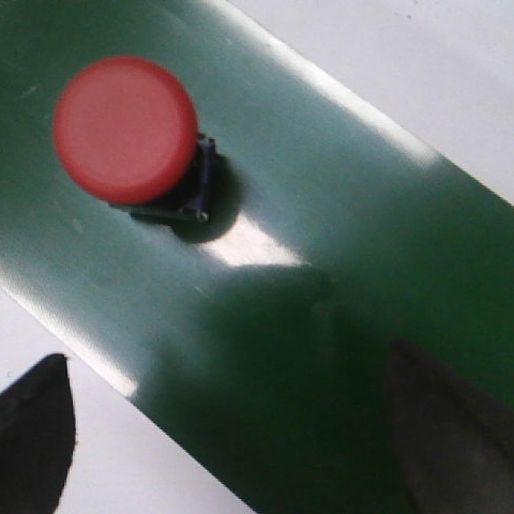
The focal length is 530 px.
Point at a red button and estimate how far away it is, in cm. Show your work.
Pixel: (125, 125)
Edges: (63, 92), (188, 167)
Apparent size = √((188 − 63)² + (167 − 92)²) = 146 px
Real size ≈ 3.1 cm
Depth = focal length × real size / apparent size = 530 × 3.1 / 146 = 11.3 cm
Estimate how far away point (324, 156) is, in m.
0.20
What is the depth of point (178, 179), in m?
0.11
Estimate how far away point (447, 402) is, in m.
0.09
